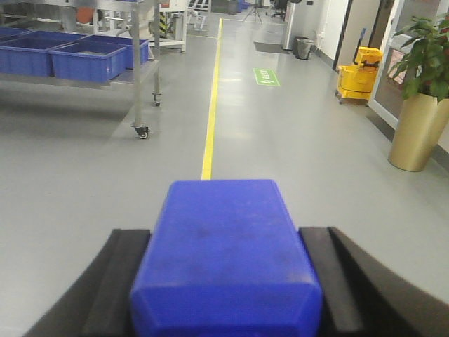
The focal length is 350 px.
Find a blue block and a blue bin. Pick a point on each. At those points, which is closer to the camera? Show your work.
Blue block: at (226, 269), depth ≈ 9.0 cm
Blue bin: at (80, 61), depth ≈ 217.6 cm
Depths: 9.0 < 217.6
Closer to the camera: blue block
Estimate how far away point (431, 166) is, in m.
2.456
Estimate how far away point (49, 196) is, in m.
1.763
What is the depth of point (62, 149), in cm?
215.9
